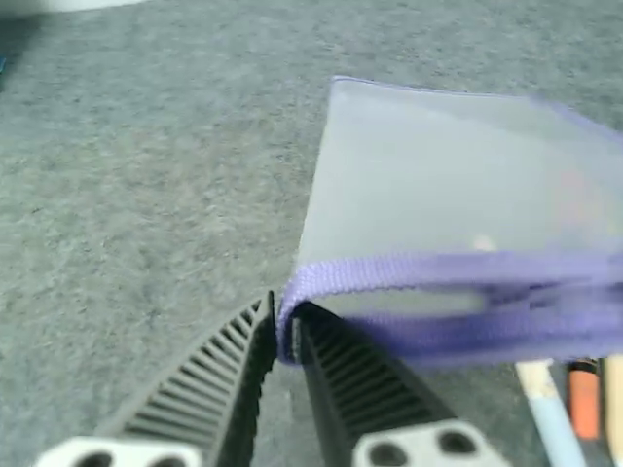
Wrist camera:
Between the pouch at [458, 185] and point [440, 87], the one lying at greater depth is point [440, 87].
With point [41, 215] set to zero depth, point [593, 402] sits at -87 mm.
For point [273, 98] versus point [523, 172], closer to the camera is point [523, 172].
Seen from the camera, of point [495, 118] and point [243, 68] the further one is point [243, 68].
